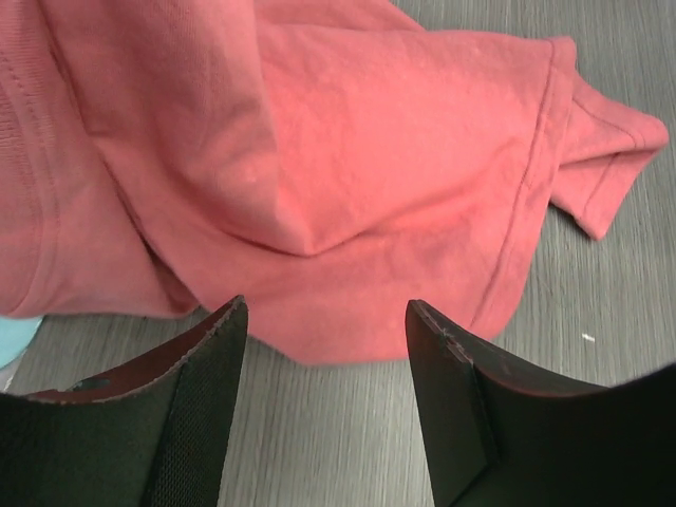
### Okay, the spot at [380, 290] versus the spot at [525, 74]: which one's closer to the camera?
The spot at [380, 290]

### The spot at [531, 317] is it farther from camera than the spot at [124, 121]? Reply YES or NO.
YES

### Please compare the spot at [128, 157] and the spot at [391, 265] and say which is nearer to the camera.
The spot at [128, 157]

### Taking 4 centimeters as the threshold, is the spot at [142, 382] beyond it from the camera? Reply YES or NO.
YES

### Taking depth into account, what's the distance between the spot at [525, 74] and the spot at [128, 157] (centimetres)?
About 24.9 centimeters

